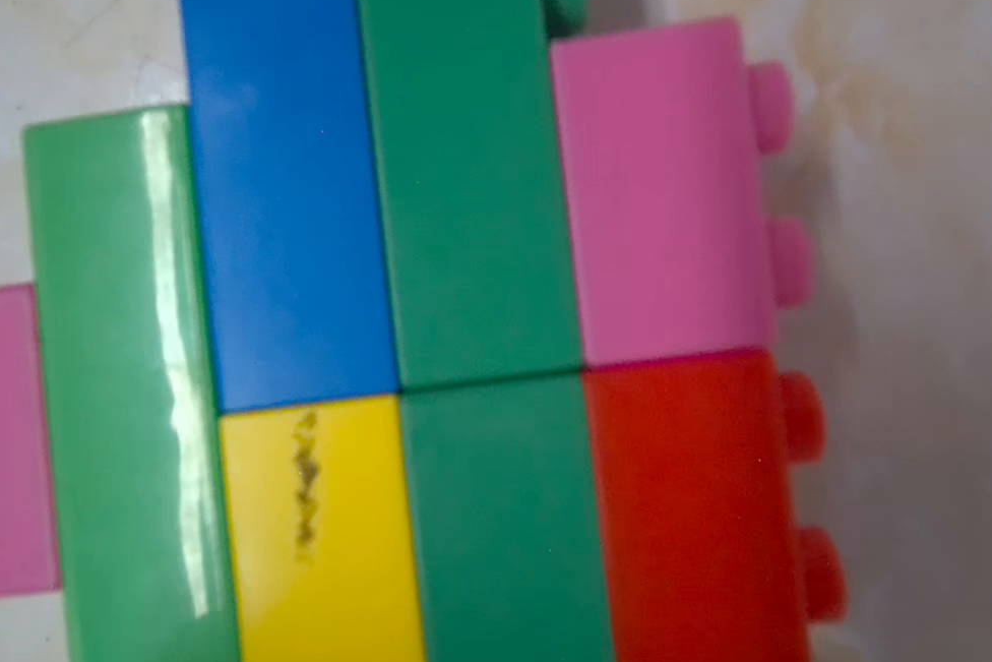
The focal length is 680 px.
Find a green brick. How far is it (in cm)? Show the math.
Position in the image: (112, 214)
Edges: (50, 438), (215, 422)
Size in pixels = sqrt((215 - 50)^2 + (438 - 422)^2) = 166 px
True size: about 1.8 cm
Depth = focal length * true size / size in pixels = 680 * 1.8 / 166 = 7.4 cm
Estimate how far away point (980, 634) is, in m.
0.096
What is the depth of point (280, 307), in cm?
7.2
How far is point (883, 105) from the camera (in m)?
0.099
